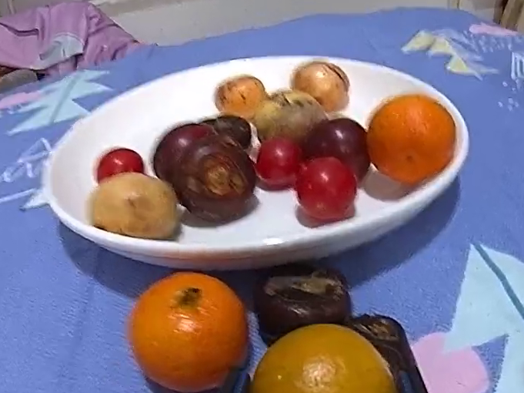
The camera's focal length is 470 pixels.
The way the white oval dish near (296,241) must go, vertically in the frame, to land at the orange near (189,325) is down.
Moving the orange near (189,325) over to the white oval dish near (296,241) requires a horizontal shift in the frame to the right.
